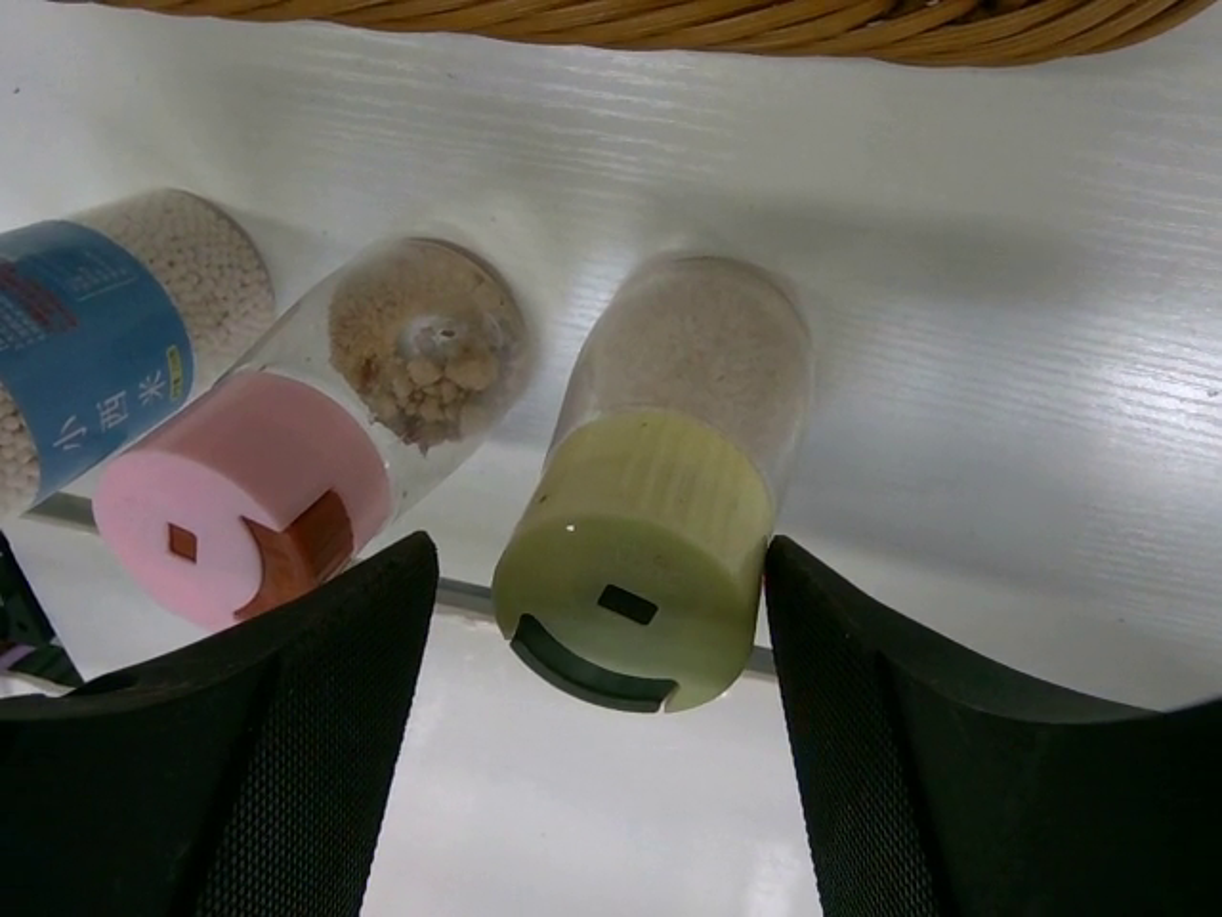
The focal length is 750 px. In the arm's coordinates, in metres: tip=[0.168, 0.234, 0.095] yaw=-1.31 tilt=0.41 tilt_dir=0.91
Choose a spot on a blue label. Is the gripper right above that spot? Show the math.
Blue label: at (96, 344)
Spot straight below the gripper: (598, 549)
Gap right in the image ≈ -0.128 m
Gap up in the image ≈ 0.023 m
Image right, in the arm's axes = (cos(yaw), sin(yaw)) = (cos(-1.31), sin(-1.31)) = (0.258, -0.966)
Image up, in the arm's axes = (-sin(yaw), cos(yaw)) = (0.966, 0.258)
Move = gap right × image right + gap up × image up = -0.128 × (0.258, -0.966) + 0.023 × (0.966, 0.258) = (-0.011, 0.130) m
Target = tip + move = (0.168, 0.234) + (-0.011, 0.130) = (0.157, 0.364) m
Length of the move = √((-0.011)² + 0.130²) = 0.130 m
Lined up (within 0.02 m)? 0.130 ≥ 0.02, so no
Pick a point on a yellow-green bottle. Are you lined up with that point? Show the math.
Yellow-green bottle: at (625, 587)
Spot straight below the gripper: (598, 549)
Gap right in the image ≈ 0.011 m
Gap up in the image ≈ 0.010 m (measured in the arm's xy plane; from this camera angle, the point appears below the landing spot)
Image right, in the arm's axes = (cos(yaw), sin(yaw)) = (cos(-1.31), sin(-1.31)) = (0.258, -0.966)
Image up, in the arm's axes = (-sin(yaw), cos(yaw)) = (0.966, 0.258)
Move = gap right × image right + gap up × image up = 0.011 × (0.258, -0.966) + 0.010 × (0.966, 0.258) = (0.012, -0.008) m
Target = tip + move = (0.168, 0.234) + (0.012, -0.008) = (0.180, 0.226) m
Length of the move = √(0.012² + (-0.008)²) = 0.014 m
Lined up (within 0.02 m)? 0.014 < 0.02, so yes
